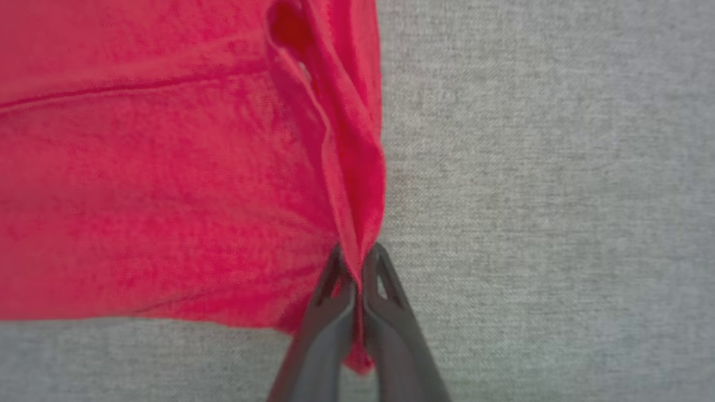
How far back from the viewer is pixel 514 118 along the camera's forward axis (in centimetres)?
10.7

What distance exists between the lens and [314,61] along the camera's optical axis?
0.329 ft

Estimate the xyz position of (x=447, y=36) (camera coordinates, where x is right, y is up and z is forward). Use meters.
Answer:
(0.027, 0.049, 0.108)

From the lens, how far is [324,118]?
0.10 metres

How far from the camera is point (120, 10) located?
0.10 m

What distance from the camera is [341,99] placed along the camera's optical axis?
9.8 cm

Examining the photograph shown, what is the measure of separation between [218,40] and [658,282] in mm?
148

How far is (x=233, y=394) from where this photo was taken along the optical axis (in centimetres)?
10.2

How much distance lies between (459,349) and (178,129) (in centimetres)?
10.4

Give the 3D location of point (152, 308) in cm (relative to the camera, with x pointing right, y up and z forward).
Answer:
(-6.0, -3.1, 10.0)

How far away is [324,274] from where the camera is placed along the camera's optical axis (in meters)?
0.09

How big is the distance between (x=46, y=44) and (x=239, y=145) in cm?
6.5

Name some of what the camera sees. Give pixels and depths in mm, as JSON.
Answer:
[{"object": "garment", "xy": [96, 175], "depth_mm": 98}]

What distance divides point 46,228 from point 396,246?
10.2cm

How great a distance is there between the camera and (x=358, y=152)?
0.323 feet
